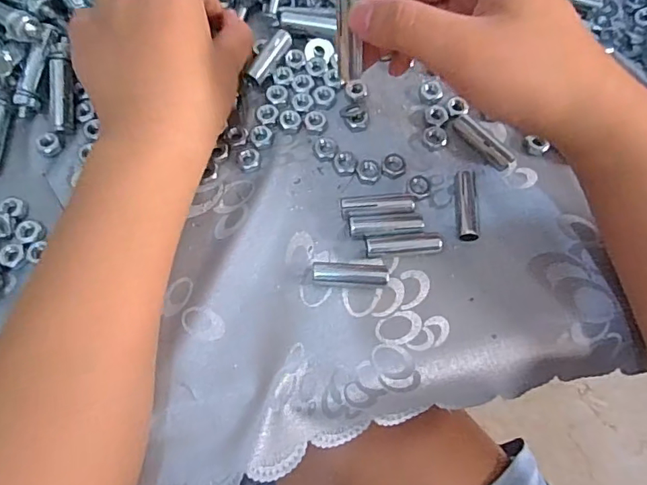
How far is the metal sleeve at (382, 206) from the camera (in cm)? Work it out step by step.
Opposite edges: (341, 208), (415, 201)
Physical size ≈ 4.1 cm
Size in pixels = √((415 − 341)² + (208 − 201)²) = 74 px
Focal length ≈ 500 px
Depth = focal length × physical size ÷ size in pixels = 500 × 4.1 ÷ 74 = 27.7 cm
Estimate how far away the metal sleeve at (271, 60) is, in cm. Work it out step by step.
Opposite edges: (288, 32), (251, 79)
Physical size ≈ 3.6 cm
Size in pixels = √((288 − 251)² + (79 − 32)²) = 60 px
Depth = focal length × physical size ÷ size in pixels = 500 × 3.6 ÷ 60 = 30.0 cm
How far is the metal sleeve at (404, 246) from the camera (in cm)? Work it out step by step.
Opposite edges: (365, 247), (443, 241)
Physical size ≈ 4.1 cm
Size in pixels = √((443 − 365)² + (247 − 241)²) = 78 px
Depth = focal length × physical size ÷ size in pixels = 500 × 4.1 ÷ 78 = 26.3 cm
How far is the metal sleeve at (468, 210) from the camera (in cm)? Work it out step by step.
Opposite edges: (462, 170), (468, 242)
Physical size ≈ 3.9 cm
Size in pixels = √((468 − 462)² + (242 − 170)²) = 72 px
Depth = focal length × physical size ÷ size in pixels = 500 × 3.9 ÷ 72 = 27.1 cm
